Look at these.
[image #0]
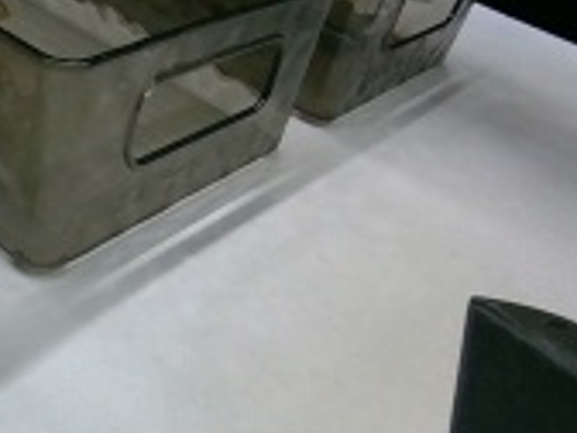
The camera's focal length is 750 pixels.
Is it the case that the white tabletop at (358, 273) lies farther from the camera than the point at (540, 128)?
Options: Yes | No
No

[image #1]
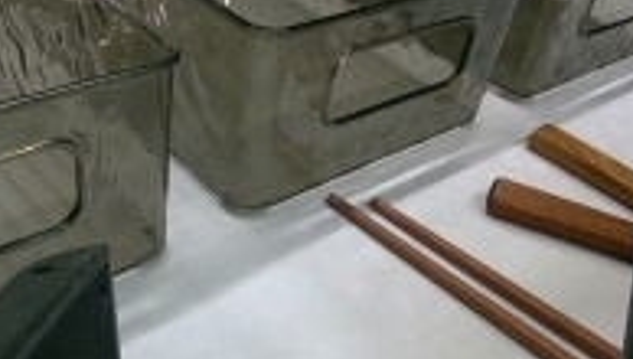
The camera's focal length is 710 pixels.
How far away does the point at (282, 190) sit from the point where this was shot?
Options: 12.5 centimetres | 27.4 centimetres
27.4 centimetres

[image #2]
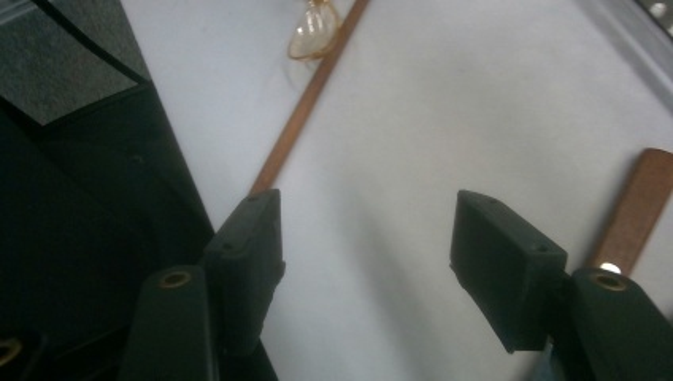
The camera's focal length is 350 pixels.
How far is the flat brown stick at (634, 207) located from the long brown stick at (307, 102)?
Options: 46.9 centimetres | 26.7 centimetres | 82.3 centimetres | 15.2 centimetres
15.2 centimetres

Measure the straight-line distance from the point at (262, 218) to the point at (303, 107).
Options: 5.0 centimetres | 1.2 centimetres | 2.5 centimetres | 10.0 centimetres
10.0 centimetres

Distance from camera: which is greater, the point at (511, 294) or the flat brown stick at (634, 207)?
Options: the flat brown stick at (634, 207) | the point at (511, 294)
the flat brown stick at (634, 207)

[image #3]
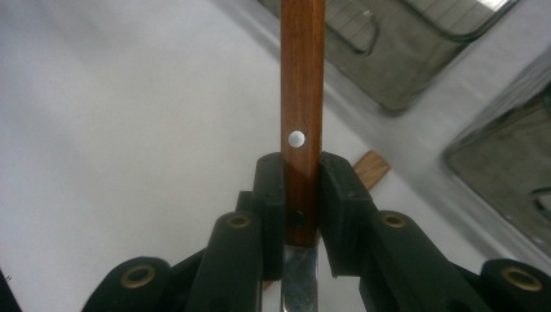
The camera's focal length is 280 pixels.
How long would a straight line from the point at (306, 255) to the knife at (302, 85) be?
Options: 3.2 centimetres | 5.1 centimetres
5.1 centimetres

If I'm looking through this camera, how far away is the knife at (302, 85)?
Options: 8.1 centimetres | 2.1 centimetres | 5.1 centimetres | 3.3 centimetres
8.1 centimetres

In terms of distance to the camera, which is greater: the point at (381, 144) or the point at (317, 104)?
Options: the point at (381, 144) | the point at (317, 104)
the point at (381, 144)

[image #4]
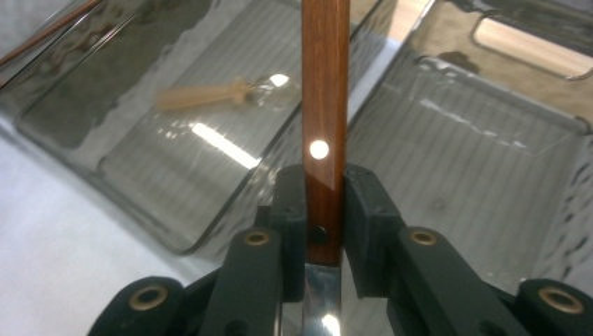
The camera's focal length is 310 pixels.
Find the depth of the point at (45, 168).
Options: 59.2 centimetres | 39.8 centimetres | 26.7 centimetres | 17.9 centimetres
26.7 centimetres

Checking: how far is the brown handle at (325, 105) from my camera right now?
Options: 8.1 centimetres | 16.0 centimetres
8.1 centimetres

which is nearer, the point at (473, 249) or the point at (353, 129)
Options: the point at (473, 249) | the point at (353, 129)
the point at (473, 249)

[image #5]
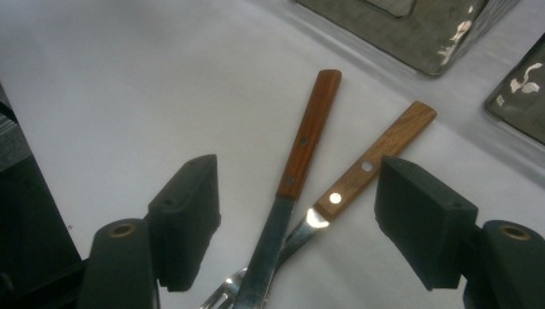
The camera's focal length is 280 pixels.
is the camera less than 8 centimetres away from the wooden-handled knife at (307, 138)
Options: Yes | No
No

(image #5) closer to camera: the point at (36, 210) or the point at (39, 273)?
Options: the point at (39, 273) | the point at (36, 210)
the point at (39, 273)

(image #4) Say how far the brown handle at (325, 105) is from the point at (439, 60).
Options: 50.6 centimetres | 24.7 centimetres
24.7 centimetres

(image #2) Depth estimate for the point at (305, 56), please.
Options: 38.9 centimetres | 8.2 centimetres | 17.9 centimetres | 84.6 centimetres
17.9 centimetres

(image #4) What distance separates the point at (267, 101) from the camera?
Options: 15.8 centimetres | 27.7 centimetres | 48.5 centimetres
27.7 centimetres

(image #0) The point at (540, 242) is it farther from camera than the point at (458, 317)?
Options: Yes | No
Yes

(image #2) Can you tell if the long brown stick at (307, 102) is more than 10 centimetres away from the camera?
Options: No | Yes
Yes

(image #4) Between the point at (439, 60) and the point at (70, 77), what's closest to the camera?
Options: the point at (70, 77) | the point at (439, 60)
the point at (70, 77)

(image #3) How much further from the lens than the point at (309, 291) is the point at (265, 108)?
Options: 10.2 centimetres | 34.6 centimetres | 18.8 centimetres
10.2 centimetres

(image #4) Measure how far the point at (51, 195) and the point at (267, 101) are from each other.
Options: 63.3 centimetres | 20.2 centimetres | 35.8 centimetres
20.2 centimetres

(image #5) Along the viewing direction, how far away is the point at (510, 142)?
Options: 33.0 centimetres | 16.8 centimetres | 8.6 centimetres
16.8 centimetres

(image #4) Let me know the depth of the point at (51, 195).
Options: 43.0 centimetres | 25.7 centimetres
25.7 centimetres

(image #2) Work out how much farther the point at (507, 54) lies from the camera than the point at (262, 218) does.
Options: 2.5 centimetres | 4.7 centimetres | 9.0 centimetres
9.0 centimetres

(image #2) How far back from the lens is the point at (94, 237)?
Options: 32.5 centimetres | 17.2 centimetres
17.2 centimetres

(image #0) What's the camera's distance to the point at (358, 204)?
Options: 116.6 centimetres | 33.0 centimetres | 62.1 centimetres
33.0 centimetres

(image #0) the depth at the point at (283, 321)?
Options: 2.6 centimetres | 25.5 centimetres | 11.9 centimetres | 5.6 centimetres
25.5 centimetres

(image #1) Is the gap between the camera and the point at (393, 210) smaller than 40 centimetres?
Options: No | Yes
Yes

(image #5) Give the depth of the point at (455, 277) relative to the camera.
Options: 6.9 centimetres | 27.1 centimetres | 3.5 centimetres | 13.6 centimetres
6.9 centimetres

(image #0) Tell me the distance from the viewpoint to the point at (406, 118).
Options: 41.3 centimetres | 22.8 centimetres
41.3 centimetres

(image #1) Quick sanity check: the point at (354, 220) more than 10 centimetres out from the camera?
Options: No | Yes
Yes

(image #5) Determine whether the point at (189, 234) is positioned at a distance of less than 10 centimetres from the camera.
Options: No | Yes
Yes

